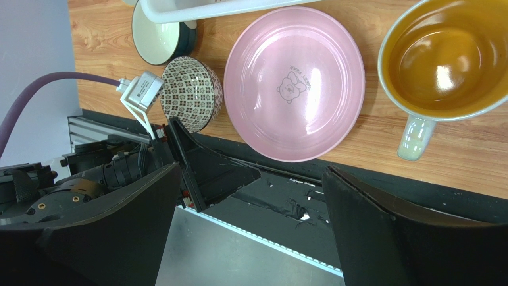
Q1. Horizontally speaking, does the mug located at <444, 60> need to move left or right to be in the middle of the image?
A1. left

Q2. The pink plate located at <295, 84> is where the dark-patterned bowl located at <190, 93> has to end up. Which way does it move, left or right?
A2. right

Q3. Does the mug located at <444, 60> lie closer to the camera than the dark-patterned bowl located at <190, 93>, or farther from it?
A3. closer

